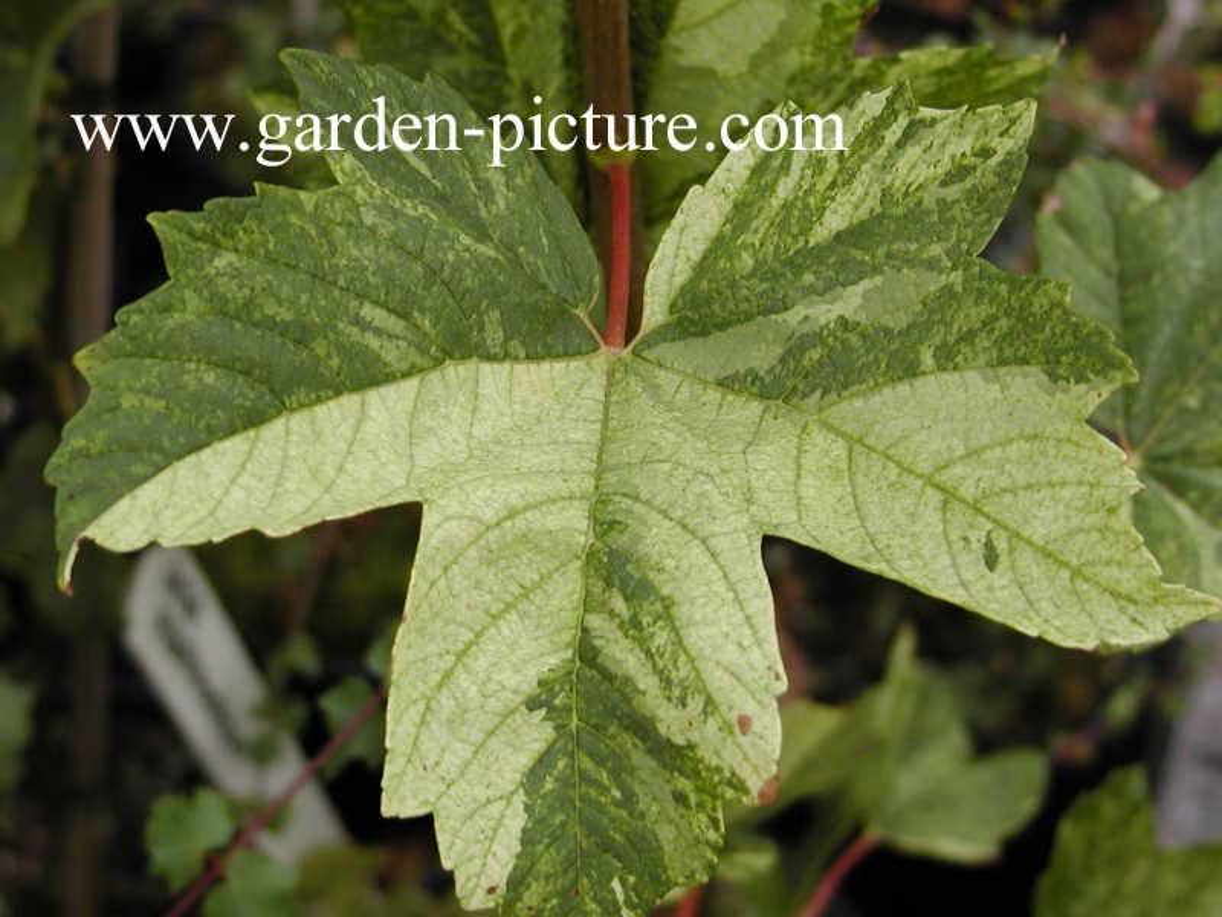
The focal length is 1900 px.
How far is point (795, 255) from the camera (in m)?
0.25
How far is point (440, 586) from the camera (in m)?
0.24
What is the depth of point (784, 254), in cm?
25.4
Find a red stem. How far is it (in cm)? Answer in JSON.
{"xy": [619, 254], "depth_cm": 27.0}
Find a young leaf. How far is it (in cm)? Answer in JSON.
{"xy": [909, 767], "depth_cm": 43.1}
